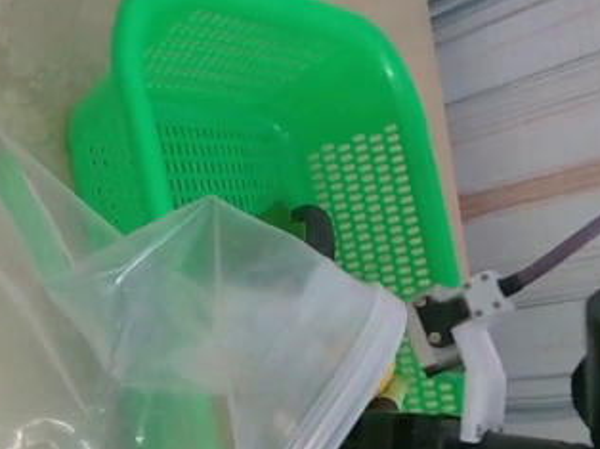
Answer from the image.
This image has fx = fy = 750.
> How far is point (x=535, y=193) from me, looking through this camera?
~794 millimetres
> Please tell me whether point (x=392, y=444) or point (x=85, y=318) is farther from the camera.
point (x=85, y=318)
> Tell me if point (x=539, y=192) is beyond 360 millimetres from the camera. (Y/N)
Y
